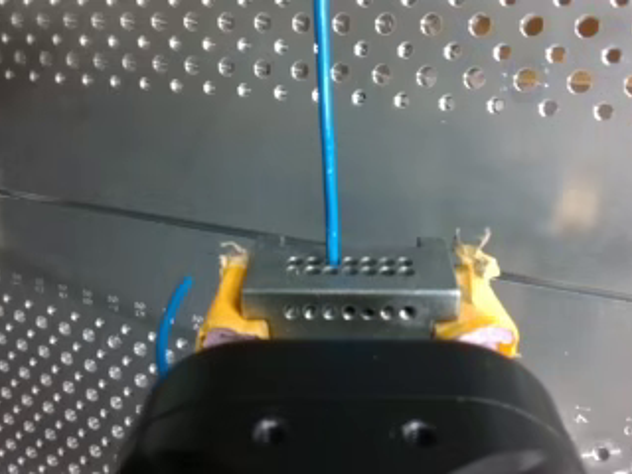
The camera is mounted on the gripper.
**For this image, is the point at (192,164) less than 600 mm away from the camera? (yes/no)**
yes

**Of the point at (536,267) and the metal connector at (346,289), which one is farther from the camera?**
the point at (536,267)

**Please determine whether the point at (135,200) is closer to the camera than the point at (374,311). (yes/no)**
no

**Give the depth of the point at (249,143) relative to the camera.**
293 mm

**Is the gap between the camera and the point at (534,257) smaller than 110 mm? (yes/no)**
no

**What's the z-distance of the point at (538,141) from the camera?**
232 mm

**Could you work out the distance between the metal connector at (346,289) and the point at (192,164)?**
212 mm

